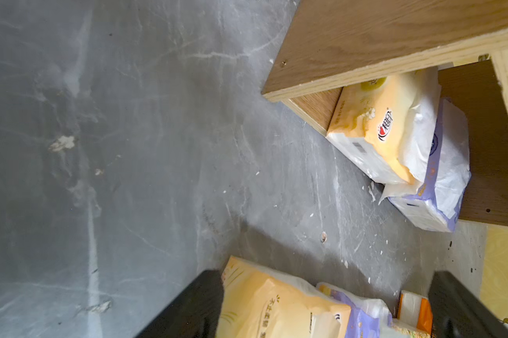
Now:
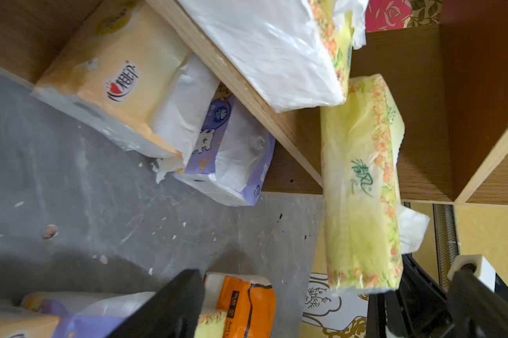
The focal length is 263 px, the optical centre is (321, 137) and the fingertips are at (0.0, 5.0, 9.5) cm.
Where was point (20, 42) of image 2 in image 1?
[321, 102]
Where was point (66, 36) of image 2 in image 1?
[338, 93]
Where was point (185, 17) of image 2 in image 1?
out of view
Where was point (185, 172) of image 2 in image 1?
[405, 197]
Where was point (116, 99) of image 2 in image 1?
[382, 139]
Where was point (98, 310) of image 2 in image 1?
[365, 307]
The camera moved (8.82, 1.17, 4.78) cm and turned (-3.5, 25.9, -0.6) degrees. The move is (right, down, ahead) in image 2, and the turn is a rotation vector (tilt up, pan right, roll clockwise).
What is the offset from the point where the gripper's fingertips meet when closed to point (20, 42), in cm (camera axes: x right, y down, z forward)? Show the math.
Match in image 1: (321, 102)
Lens distortion: small
With the camera's turn undone = (321, 102) rotated by (3.5, -25.9, 0.6) degrees = (193, 80)
Parallax in x = 193 - 20 = 173 px
Pixels from centre = 193 - 321 = -128 px
Depth = (focal length * move right - pixels from centre * move ahead) / parallax = (263 * 8.82 - (-128) * 4.78) / 173 = (2319.66 - (-611.84)) / 173 = 2931.5 / 173 = 16.9 cm
Right of the camera: about -19.4 cm
Down from the camera: about -5.7 cm
From the fingertips = (right, down, depth) - fingertips = (-19.4, -5.7, 16.9) - (0.0, 5.0, 9.5) = (-19.4, -10.7, 7.4) cm
Between the fingers? no
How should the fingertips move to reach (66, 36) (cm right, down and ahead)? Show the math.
Match in image 1: (338, 93)
Lens distortion: small
With the camera's turn undone = (338, 93) rotated by (3.5, -25.9, 0.6) degrees = (214, 71)
Parallax in x = 214 - 66 = 148 px
Pixels from centre = 214 - 321 = -107 px
Depth = (focal length * move right - pixels from centre * move ahead) / parallax = (263 * 8.82 - (-107) * 4.78) / 148 = (2319.66 - (-511.46)) / 148 = 2831.12 / 148 = 19.1 cm
Right of the camera: about -18.6 cm
Down from the camera: about -6.9 cm
From the fingertips = (right, down, depth) - fingertips = (-18.6, -6.9, 19.1) - (0.0, 5.0, 9.5) = (-18.6, -11.9, 9.6) cm
Between the fingers? no
